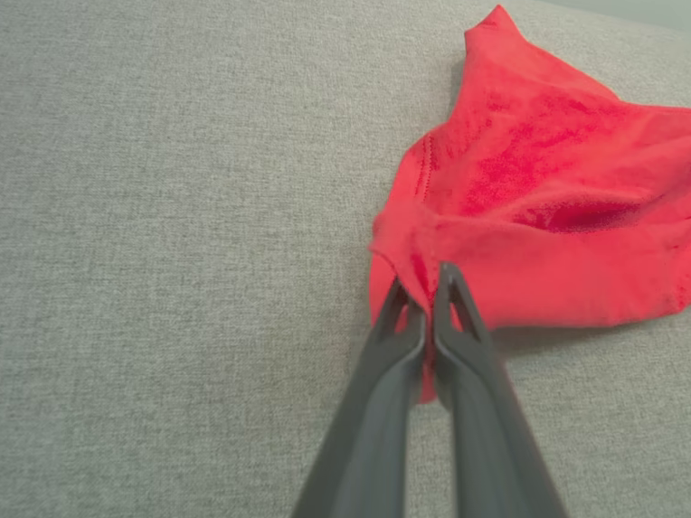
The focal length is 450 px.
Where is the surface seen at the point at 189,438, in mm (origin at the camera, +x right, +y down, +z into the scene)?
(-52, 62, 159)

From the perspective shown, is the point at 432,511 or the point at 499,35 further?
the point at 499,35

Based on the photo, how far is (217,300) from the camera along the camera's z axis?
182 millimetres

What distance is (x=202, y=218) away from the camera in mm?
200

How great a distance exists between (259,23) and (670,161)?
0.845 feet

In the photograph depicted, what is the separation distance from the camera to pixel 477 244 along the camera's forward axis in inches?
6.34

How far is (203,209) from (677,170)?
24.5 centimetres

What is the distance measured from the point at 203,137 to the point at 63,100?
0.226 feet

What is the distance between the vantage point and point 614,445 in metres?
0.17

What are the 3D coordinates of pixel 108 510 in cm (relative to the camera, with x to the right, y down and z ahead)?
(-7.4, 7.9, 14.8)

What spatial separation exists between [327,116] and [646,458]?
224 mm

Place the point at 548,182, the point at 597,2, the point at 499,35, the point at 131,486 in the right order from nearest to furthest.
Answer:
the point at 131,486 → the point at 548,182 → the point at 499,35 → the point at 597,2

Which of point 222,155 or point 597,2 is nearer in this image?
point 222,155

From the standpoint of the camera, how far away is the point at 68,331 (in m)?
0.17

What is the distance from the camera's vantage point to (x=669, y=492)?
166 mm

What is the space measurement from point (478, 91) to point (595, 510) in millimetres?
199

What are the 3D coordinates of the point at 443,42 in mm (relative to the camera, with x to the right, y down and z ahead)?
(70, -154, 301)

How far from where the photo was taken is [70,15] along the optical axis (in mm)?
264

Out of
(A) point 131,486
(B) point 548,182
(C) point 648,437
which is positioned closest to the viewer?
(A) point 131,486

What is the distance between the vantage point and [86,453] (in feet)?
0.51

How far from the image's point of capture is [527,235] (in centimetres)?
17.0

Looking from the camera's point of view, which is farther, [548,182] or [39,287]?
[548,182]

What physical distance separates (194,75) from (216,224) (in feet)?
0.33
